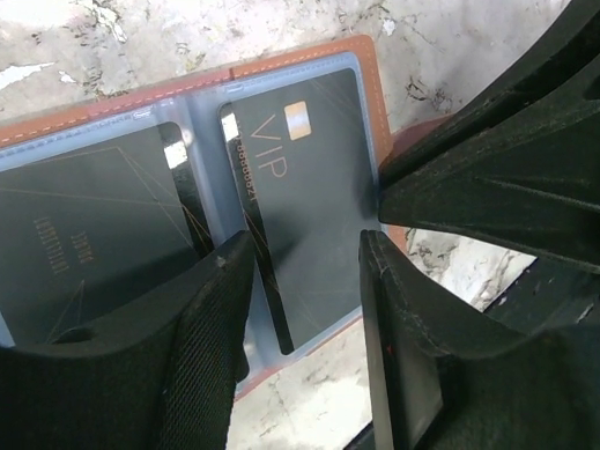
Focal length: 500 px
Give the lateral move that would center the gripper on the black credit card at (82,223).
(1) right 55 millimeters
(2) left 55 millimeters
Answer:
(2)
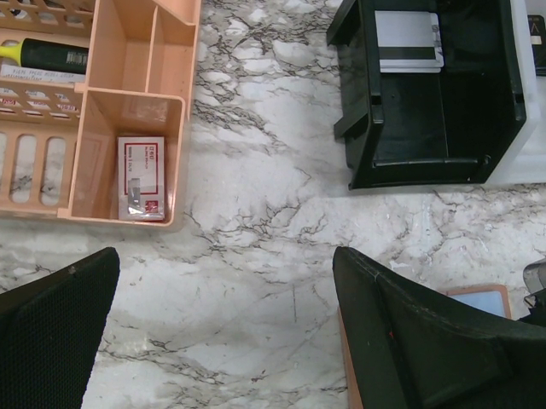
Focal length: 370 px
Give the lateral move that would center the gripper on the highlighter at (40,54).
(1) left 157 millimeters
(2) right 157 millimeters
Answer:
(1)
